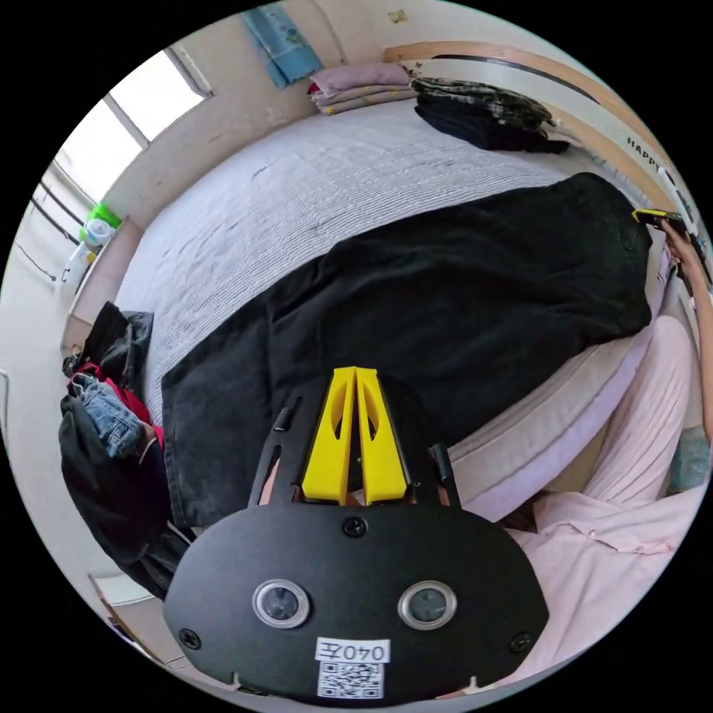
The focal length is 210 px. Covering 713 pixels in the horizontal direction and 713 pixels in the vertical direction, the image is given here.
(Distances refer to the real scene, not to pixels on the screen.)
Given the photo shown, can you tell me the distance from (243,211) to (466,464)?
83.2 centimetres

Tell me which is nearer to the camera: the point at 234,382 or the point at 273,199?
the point at 234,382

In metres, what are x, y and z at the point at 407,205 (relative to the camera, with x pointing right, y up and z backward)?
(0.097, 0.314, -0.338)

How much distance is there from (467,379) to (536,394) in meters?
0.11

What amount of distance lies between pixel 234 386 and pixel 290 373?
0.328 ft

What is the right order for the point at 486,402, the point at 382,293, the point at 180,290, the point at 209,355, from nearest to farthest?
the point at 486,402 < the point at 382,293 < the point at 209,355 < the point at 180,290

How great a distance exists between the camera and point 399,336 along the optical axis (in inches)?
9.42

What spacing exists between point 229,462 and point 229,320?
0.739 ft

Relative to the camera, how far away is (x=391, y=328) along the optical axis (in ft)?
0.80

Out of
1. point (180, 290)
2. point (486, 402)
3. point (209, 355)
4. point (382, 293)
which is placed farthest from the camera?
point (180, 290)

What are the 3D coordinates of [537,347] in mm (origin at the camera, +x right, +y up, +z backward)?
(215, 19, -196)

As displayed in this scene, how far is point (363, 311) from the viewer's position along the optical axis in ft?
0.84

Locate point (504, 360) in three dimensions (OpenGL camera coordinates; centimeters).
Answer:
(16.8, 0.4, -20.6)

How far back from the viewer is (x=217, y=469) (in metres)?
0.24

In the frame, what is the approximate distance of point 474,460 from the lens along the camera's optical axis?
0.20m

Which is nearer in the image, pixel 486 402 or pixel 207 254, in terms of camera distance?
pixel 486 402

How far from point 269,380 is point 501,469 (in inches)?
12.34

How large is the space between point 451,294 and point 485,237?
122 millimetres

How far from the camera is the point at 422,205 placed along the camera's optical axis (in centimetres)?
33.0

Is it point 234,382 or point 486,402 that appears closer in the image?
point 486,402

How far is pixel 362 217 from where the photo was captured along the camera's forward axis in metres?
0.35

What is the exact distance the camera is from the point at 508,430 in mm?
204

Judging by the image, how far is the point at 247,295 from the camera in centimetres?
35.2
